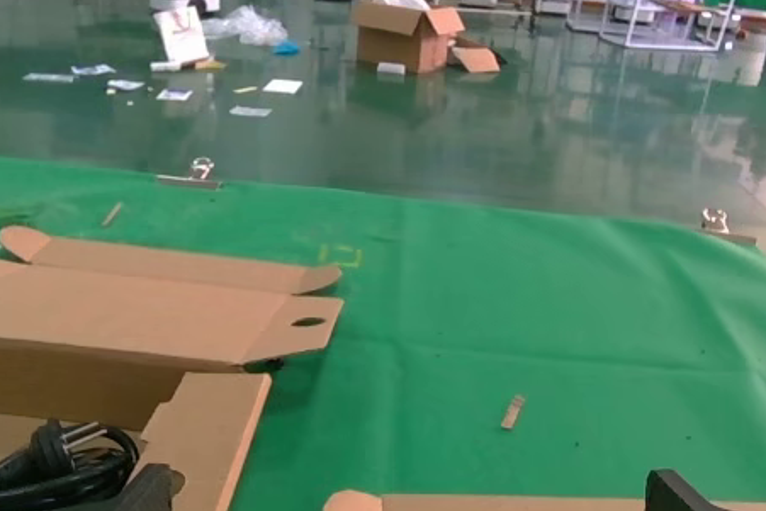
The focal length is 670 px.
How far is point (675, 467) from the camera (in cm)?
41.6
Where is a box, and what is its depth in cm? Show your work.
Pixel: (408, 38)
Opposite edges: (358, 34), (448, 42)
Span in pixels = √((448 - 358)² + (42 - 34)²) = 90 px
Physical span ≈ 57.5 cm
Depth = focal length · physical span / span in pixels = 670 · 57.5 / 90 = 428.1 cm
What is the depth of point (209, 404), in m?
0.362
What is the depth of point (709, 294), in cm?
60.6
